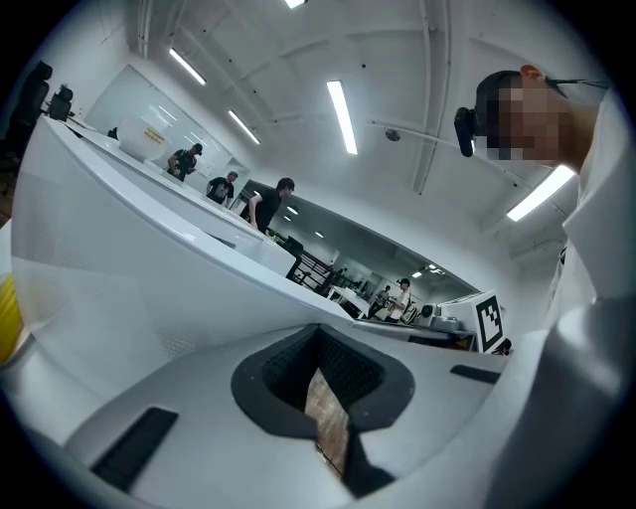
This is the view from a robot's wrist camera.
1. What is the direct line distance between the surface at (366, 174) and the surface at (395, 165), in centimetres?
Around 73.8 cm.
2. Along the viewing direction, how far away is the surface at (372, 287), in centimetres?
The camera is 438.9 cm from the surface at (372, 287).
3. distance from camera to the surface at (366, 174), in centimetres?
The surface at (366, 174) sits about 325.5 cm away.
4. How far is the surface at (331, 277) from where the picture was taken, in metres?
3.258 m, roughly.
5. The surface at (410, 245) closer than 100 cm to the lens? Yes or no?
no
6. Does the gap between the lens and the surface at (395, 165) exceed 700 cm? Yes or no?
no
